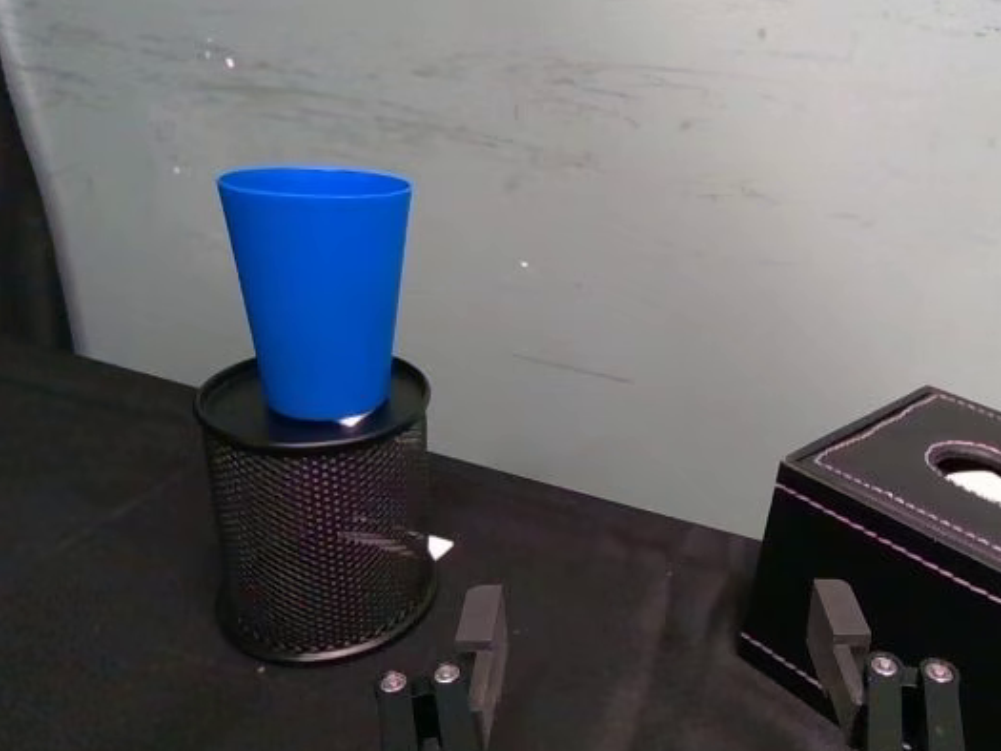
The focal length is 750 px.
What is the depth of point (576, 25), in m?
0.583
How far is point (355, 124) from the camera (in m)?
0.681
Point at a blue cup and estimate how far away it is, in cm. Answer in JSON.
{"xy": [319, 235], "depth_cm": 23.4}
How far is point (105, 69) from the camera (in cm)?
76.3
